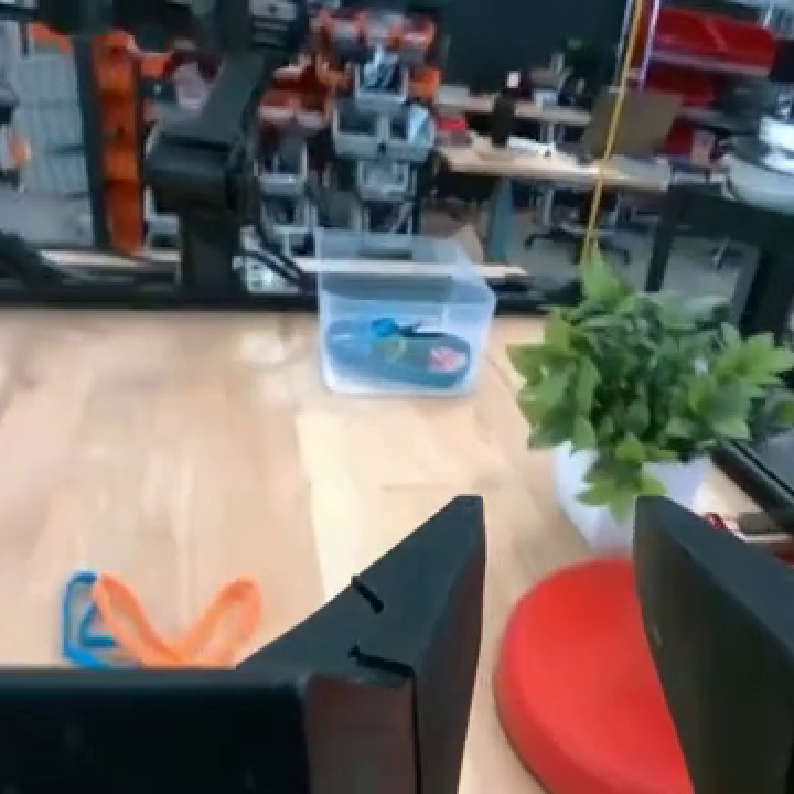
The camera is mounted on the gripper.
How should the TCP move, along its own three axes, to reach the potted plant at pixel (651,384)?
7.2 centimetres to the right, 6.4 centimetres down and 24.8 centimetres forward
